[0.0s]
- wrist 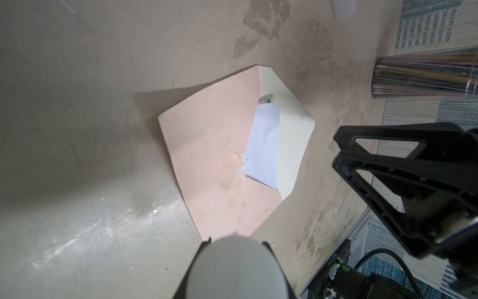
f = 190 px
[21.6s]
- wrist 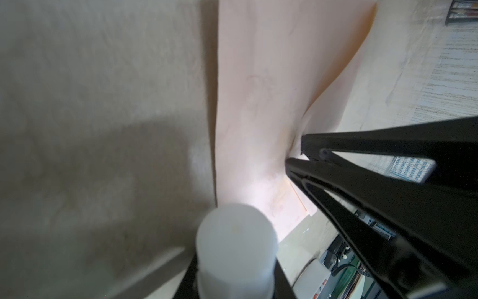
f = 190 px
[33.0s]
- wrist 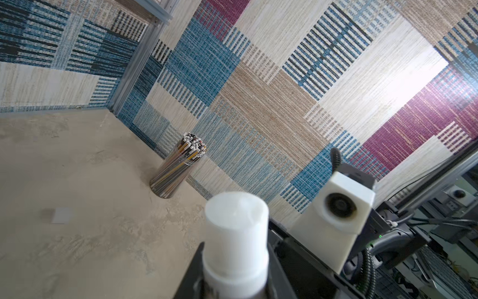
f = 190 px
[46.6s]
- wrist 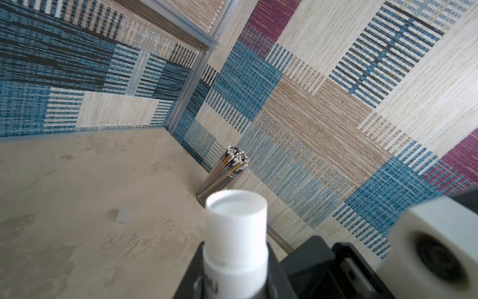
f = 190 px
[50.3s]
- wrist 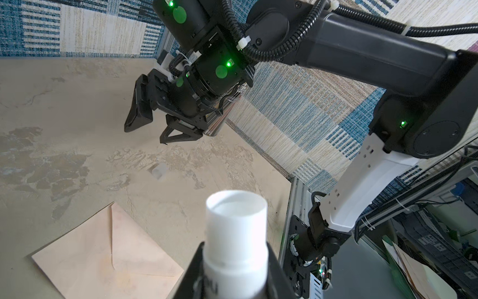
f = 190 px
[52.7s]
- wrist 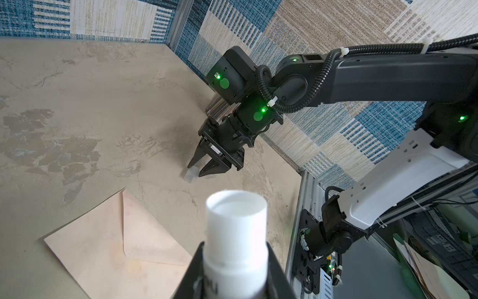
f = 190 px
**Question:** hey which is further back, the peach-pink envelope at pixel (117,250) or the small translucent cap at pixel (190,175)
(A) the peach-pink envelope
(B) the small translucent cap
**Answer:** (B) the small translucent cap

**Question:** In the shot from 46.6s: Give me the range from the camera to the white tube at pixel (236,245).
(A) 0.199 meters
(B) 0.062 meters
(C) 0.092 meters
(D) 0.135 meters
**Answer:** (B) 0.062 meters

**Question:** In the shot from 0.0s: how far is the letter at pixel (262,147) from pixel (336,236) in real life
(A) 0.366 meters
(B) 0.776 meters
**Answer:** (A) 0.366 meters

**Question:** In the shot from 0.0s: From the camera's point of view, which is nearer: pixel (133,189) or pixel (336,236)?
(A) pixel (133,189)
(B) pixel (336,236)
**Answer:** (A) pixel (133,189)

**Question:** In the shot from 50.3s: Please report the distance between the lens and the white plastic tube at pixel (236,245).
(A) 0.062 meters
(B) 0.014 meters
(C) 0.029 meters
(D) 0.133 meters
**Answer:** (A) 0.062 meters

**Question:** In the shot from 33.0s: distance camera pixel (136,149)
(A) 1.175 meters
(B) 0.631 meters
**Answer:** (B) 0.631 meters

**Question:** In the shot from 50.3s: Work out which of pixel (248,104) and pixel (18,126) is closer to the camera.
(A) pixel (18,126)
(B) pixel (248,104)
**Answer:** (A) pixel (18,126)

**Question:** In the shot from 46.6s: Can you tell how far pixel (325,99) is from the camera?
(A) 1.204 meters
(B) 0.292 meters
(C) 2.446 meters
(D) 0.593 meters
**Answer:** (D) 0.593 meters

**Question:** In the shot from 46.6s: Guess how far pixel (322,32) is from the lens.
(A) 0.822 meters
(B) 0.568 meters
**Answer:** (B) 0.568 meters

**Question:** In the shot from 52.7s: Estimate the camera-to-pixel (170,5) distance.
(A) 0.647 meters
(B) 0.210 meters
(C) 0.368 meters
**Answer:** (A) 0.647 meters

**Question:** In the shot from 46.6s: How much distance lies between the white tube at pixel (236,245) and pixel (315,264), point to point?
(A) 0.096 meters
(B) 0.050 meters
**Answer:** (A) 0.096 meters

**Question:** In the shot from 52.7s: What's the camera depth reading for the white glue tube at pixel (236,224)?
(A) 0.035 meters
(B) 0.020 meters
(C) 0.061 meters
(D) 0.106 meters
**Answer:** (C) 0.061 meters

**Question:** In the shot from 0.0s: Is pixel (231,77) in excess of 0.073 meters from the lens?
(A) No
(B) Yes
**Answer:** (B) Yes

